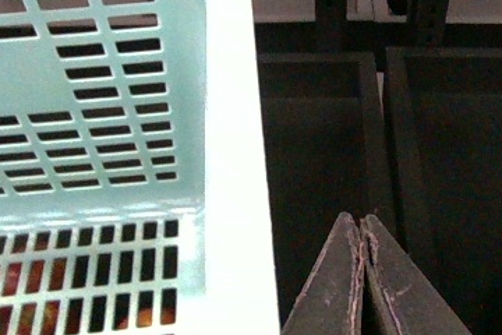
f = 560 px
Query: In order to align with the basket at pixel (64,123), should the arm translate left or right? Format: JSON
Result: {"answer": "left"}
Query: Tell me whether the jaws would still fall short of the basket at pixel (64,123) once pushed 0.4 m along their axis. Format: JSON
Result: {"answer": false}
